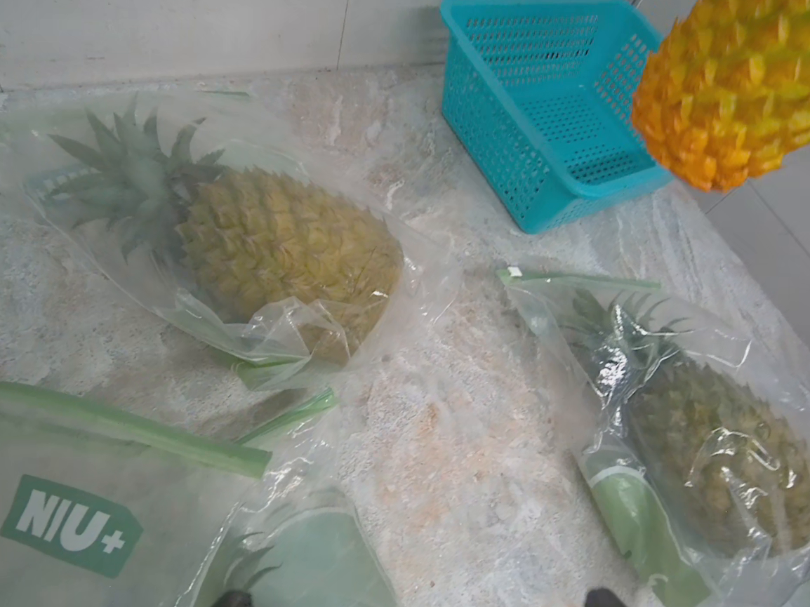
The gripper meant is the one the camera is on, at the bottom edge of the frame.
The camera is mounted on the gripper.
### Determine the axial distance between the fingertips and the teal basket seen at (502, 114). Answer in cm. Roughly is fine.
44 cm

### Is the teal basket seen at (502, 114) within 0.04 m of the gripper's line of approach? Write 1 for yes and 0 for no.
0

